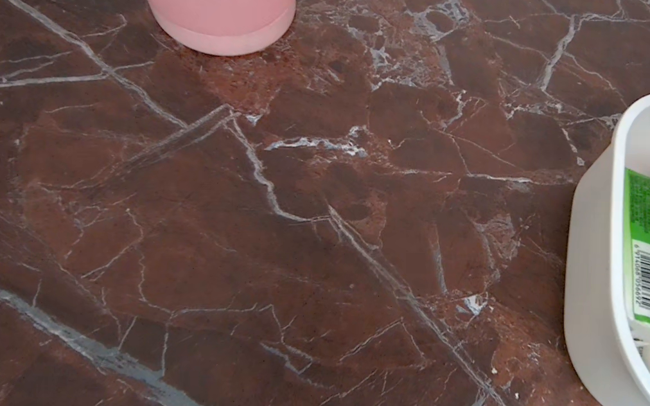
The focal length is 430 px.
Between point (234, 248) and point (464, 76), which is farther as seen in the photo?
point (464, 76)

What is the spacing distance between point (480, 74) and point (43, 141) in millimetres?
246

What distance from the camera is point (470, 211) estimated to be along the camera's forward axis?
0.783 feet

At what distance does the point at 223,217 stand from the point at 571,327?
18.3 cm

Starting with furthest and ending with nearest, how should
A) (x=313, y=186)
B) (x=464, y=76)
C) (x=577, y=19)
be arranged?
(x=577, y=19) > (x=464, y=76) > (x=313, y=186)

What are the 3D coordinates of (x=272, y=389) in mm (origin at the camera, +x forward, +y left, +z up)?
(204, 21, -78)

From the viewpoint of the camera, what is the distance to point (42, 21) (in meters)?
0.278

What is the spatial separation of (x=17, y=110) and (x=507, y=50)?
0.936 feet

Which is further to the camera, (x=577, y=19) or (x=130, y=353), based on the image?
(x=577, y=19)

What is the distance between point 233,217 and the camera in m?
0.236

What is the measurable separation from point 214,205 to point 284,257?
0.044 m

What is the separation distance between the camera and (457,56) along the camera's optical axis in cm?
28.2

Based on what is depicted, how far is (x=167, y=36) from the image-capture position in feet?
0.912

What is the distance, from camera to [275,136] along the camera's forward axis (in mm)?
254

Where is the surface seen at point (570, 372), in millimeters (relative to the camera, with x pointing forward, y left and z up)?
(204, -128, -84)

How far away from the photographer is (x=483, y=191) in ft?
0.800

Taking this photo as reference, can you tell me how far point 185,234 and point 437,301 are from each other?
0.424 feet

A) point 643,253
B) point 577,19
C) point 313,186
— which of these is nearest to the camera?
point 643,253

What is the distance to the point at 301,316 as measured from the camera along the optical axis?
0.216 meters

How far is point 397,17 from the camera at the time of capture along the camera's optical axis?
0.293m

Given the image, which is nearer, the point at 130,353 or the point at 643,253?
the point at 643,253

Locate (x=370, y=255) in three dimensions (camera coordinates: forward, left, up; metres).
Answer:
(0.228, -0.026, -0.026)

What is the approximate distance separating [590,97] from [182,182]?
266 millimetres
